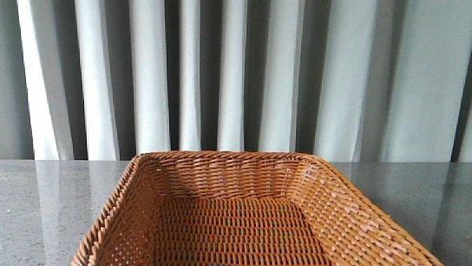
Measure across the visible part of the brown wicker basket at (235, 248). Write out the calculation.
Actual span ≈ 24.8 cm
Edge pixels: (81, 241), (437, 259)
Apparent span = √((437 - 81)² + (259 - 241)²) = 356 px
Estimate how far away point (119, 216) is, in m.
0.38
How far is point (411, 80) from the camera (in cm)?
73.6
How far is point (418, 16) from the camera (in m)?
0.70
